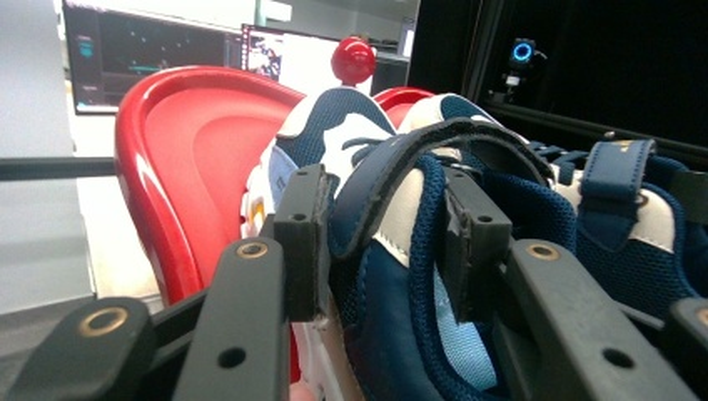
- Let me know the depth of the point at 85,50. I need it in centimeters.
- Depth: 115.7 centimeters.
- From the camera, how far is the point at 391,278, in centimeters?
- The depth is 8.7 centimeters.
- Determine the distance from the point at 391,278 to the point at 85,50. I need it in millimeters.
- roughly 1468 millimeters
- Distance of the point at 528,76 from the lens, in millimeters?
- Close to 1319 millimeters.
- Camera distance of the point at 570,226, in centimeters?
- It's roughly 11.0 centimeters from the lens.
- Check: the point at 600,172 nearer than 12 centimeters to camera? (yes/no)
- No
